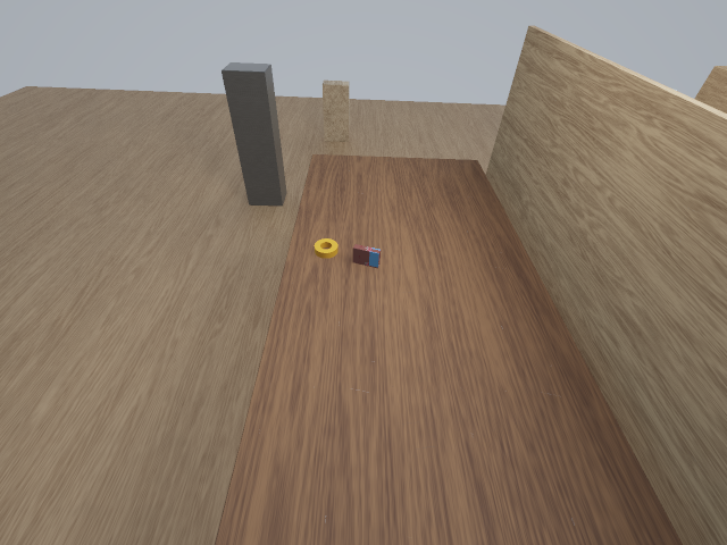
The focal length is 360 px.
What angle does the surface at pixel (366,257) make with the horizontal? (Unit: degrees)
89

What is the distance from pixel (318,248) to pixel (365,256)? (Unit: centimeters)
13.3

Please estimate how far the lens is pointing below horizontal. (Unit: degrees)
42

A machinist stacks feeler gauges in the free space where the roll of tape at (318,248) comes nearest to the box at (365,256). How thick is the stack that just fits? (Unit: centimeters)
5.2

